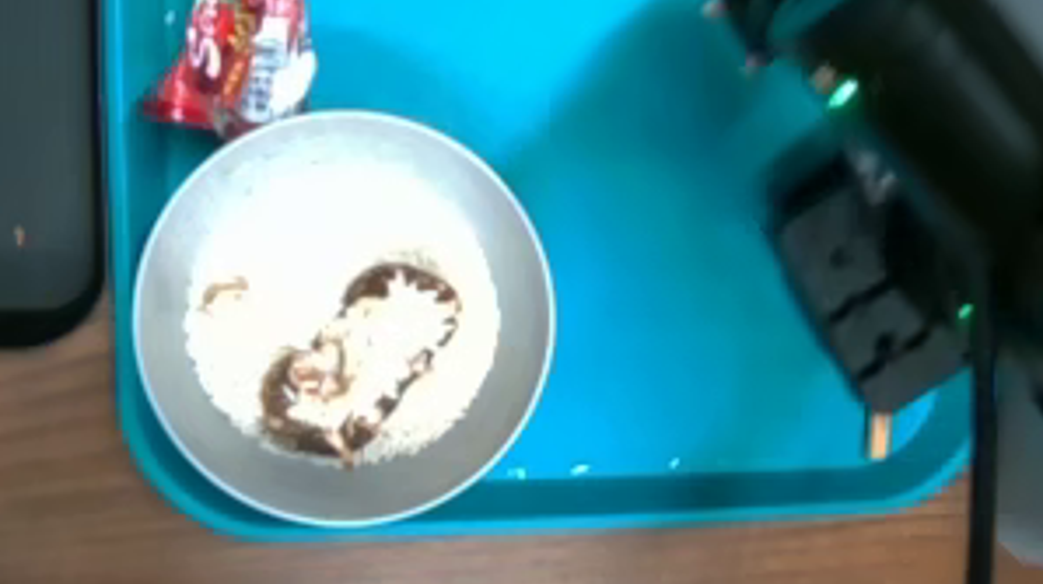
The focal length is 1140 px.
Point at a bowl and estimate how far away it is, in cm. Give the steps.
Pixel: (264, 180)
Opposite edges: (134, 319), (554, 319)
Size in the image = 554 - 134 = 420 px
Physical size ≈ 12.4 cm
Depth = focal length · physical size / size in the image = 1140 · 12.4 / 420 = 33.7 cm
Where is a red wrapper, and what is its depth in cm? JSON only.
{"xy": [243, 75], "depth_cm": 31.8}
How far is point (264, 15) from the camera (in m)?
0.321
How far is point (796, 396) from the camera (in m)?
0.409
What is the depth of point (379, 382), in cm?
34.8
